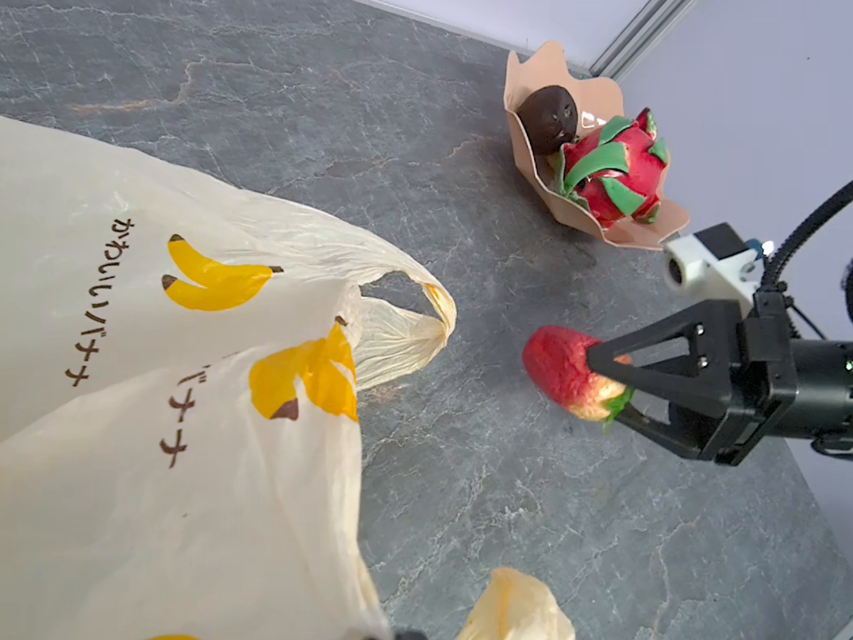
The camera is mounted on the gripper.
Measured in 3D, the distance from the red strawberry seen at (x=586, y=393) to the red dragon fruit seen at (x=618, y=161) is 0.27 m.
The real-world width of the red dragon fruit seen at (x=618, y=161) is close to 0.11 m.
Looking through the camera, the red dragon fruit seen at (x=618, y=161) is about 0.51 m away.
